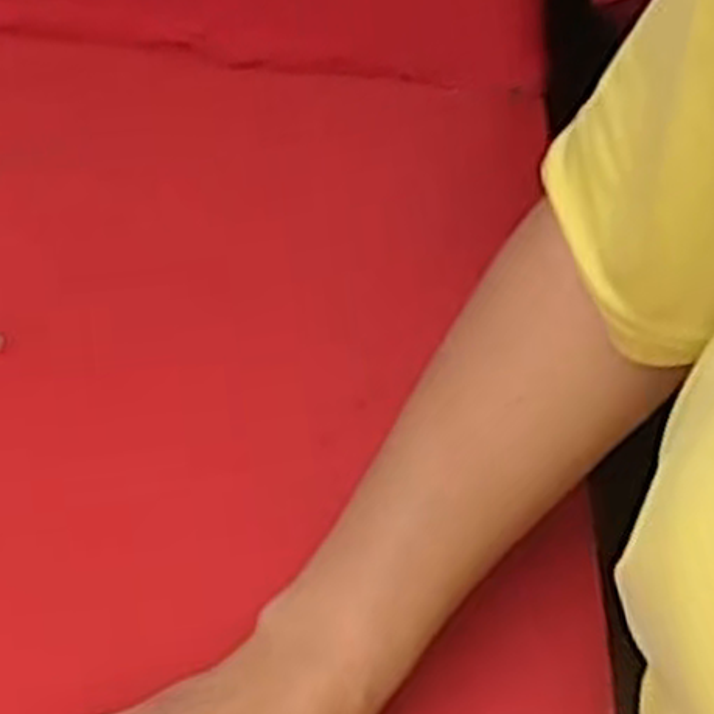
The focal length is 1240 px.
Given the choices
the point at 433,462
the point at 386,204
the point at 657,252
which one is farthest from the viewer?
the point at 386,204

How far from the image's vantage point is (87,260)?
0.61 m

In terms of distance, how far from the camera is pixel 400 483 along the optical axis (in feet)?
1.40

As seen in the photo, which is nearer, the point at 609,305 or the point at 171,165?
the point at 609,305

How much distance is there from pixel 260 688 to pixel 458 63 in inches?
13.95

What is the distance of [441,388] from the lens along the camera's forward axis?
42.7 cm

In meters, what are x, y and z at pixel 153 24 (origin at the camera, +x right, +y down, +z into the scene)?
(-0.108, -0.175, 0.657)

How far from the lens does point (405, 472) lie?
426 millimetres

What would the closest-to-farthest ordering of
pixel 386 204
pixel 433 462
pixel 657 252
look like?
pixel 657 252, pixel 433 462, pixel 386 204

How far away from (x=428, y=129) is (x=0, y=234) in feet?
0.72

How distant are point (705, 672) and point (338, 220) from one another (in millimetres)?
358

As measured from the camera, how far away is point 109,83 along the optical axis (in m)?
0.65

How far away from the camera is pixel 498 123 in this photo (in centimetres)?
62.5

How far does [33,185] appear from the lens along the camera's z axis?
624 mm

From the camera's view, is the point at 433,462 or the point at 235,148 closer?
the point at 433,462

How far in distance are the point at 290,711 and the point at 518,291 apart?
6.37 inches

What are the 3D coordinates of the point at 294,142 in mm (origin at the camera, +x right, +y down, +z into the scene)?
(-31, -107, 623)

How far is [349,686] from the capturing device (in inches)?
16.50

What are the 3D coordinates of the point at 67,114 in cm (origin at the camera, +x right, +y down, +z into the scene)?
(-14.9, -12.5, 63.8)

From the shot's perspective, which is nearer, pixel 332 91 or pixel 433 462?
pixel 433 462

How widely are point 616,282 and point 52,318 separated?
311 millimetres

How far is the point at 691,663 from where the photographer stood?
29.3cm

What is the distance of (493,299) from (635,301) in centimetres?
5.2
